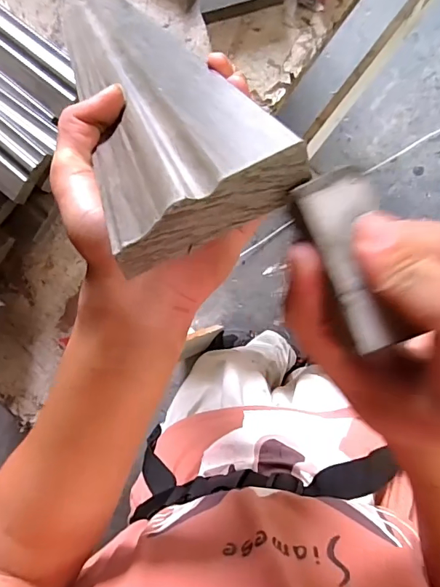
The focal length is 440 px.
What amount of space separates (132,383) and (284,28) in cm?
51.7

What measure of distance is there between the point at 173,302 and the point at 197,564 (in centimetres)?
18.0

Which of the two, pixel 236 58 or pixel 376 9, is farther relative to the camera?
pixel 376 9

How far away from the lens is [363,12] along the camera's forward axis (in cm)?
142.8

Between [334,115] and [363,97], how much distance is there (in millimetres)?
591

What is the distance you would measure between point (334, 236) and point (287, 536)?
0.227 meters

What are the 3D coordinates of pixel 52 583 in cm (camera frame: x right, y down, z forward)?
(-10.9, 18.8, 26.9)

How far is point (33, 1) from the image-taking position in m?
0.650

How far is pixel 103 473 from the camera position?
25.1cm

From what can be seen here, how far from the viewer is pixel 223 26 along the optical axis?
57.8cm

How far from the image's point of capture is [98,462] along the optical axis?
0.246 meters

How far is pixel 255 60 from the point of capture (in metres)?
0.570

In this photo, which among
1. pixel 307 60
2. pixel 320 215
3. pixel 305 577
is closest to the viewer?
pixel 320 215

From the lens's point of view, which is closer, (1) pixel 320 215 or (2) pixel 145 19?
(1) pixel 320 215

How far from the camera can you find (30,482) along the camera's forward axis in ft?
0.827

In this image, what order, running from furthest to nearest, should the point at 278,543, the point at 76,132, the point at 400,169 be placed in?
the point at 400,169
the point at 278,543
the point at 76,132

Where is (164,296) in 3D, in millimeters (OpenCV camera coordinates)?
(-26, 2, 206)

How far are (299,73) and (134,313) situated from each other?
47.0 centimetres

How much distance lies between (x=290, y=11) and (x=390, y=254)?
538 millimetres

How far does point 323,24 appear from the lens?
551 mm

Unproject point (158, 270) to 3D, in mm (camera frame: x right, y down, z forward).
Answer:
(-29, -10, 202)

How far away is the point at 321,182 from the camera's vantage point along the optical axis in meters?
0.149

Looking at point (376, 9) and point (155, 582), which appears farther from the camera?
point (376, 9)
